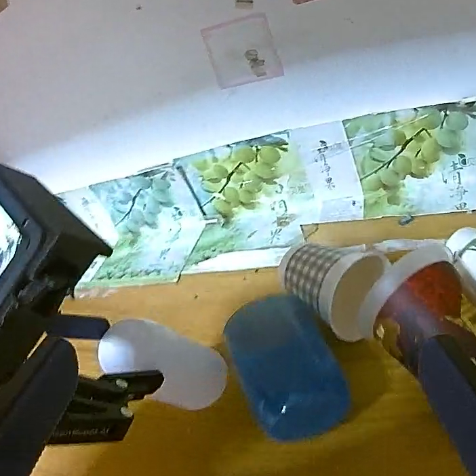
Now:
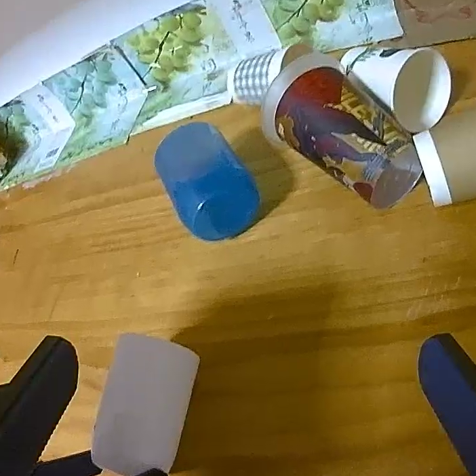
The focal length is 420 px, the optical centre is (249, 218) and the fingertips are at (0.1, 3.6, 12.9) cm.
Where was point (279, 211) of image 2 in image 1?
[369, 418]
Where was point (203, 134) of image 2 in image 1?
[289, 317]
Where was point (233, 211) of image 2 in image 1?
[318, 415]
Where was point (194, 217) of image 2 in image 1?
[276, 417]
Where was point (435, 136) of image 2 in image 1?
out of view
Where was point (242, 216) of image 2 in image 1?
[327, 420]
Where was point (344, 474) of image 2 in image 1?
out of view
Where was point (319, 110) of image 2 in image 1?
[435, 323]
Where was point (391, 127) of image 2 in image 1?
out of view
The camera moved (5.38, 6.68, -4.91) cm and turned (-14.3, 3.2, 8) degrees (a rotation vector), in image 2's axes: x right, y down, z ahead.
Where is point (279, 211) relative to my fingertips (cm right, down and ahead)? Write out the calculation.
In image 1: (369, 418)
Lens distortion: too large to triangulate
Depth: about 35.1 cm
Right of the camera = (x - centre x) * depth / focal length = (279 - 249) * 35.1 / 420 = 2.5 cm
Down from the camera = (y - centre y) * depth / focal length = (211 - 218) * 35.1 / 420 = -0.6 cm
From the fingertips = (right, down, depth) - fingertips = (2.5, -0.6, 35.1) - (0.1, 3.6, 12.9) = (2.4, -4.2, 22.2) cm
If I closed now, would that point be between the fingertips? no
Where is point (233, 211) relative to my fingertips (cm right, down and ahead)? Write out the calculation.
In image 1: (318, 415)
Lens distortion: too large to triangulate
Depth: about 33.4 cm
Right of the camera = (x - centre x) * depth / focal length = (233 - 249) * 33.4 / 420 = -1.3 cm
Down from the camera = (y - centre y) * depth / focal length = (211 - 218) * 33.4 / 420 = -0.6 cm
From the fingertips = (right, down, depth) - fingertips = (-1.3, -0.6, 33.4) - (0.1, 3.6, 12.9) = (-1.4, -4.2, 20.5) cm
If I closed now, would that point be between the fingertips? no
